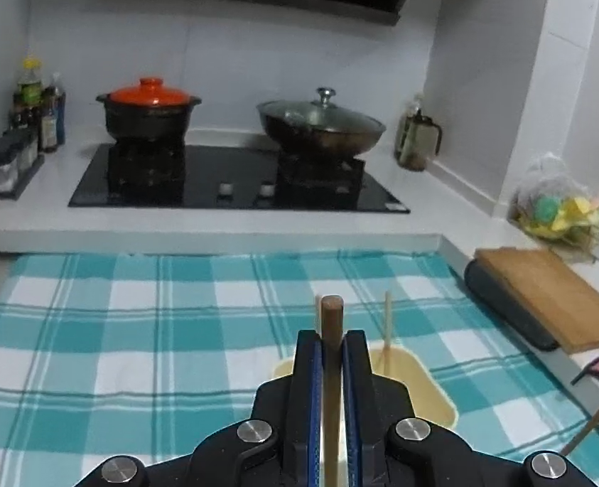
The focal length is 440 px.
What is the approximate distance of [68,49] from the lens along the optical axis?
1026 millimetres

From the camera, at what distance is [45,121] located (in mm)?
992

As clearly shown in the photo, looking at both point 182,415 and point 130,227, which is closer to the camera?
point 182,415

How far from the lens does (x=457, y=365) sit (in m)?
0.624

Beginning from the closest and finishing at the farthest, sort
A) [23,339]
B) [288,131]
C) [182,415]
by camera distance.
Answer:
[182,415], [23,339], [288,131]

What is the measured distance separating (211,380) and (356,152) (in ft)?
2.220

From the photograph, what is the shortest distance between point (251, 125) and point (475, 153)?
66.3 cm

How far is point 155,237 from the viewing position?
757mm

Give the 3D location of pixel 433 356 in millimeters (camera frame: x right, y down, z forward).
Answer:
(204, 175, 638)

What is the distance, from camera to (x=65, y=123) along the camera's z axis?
1.123m

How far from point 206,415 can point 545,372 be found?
1.739 feet

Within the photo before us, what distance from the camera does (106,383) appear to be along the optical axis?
49.6cm

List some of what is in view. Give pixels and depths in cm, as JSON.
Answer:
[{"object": "teal checked tablecloth", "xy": [117, 330], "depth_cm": 58.9}]

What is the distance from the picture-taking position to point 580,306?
0.666 m

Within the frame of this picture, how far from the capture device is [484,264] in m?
0.785

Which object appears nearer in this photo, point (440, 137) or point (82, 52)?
point (82, 52)

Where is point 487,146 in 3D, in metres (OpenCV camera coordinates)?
(0.500, -0.257, 1.076)

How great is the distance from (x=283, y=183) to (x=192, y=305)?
45.8 cm
